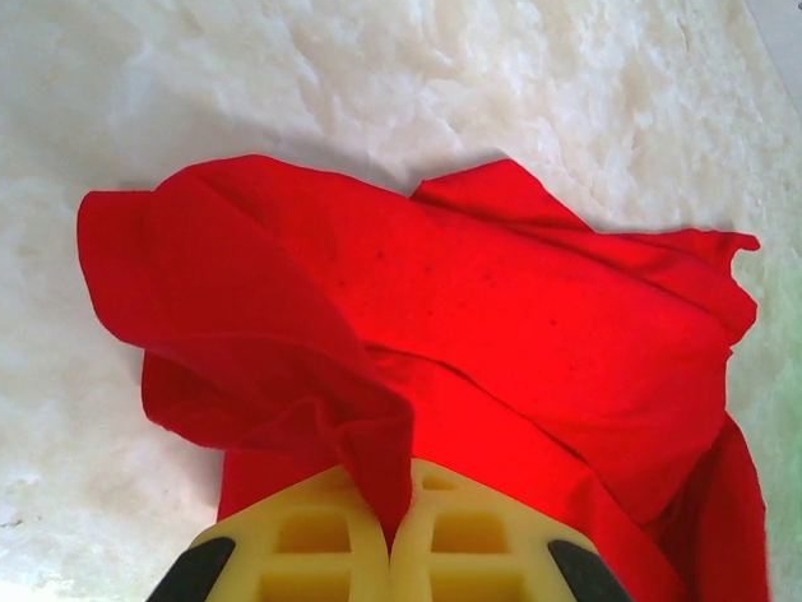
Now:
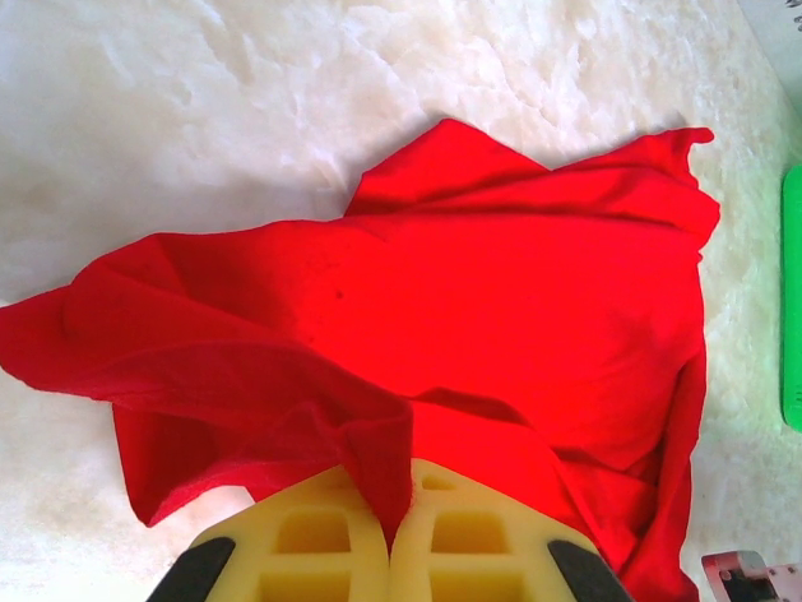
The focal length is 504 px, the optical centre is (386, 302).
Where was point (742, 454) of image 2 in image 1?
hidden
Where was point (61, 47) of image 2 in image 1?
[182, 89]
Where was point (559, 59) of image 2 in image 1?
[613, 144]
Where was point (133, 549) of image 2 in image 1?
[160, 538]
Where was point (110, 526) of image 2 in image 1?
[144, 513]
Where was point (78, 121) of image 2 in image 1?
[184, 152]
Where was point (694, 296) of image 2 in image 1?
[721, 387]
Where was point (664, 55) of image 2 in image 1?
[717, 151]
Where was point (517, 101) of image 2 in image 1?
[569, 178]
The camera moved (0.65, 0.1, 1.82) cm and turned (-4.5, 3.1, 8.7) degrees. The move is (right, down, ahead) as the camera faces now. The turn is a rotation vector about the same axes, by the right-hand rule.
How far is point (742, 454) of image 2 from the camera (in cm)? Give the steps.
Match in image 1: hidden, so can't triangulate
Depth ~ 50.0 cm
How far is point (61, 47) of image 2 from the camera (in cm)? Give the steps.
Match in image 1: (182, 89)
Lens distortion: small
With the camera's turn undone = (182, 89) rotated by (4.5, -3.1, -8.7) degrees = (106, 73)
Disparity in x = 106 - 61 = 45 px
Pixels from centre = 106 - 386 = -280 px
Depth = (focal length * move right - pixels from centre * move ahead) / disparity = (504 * 0.65 - (-280) * 1.82) / 45 = (327.6 - (-509.6)) / 45 = 837.2 / 45 = 18.6 cm
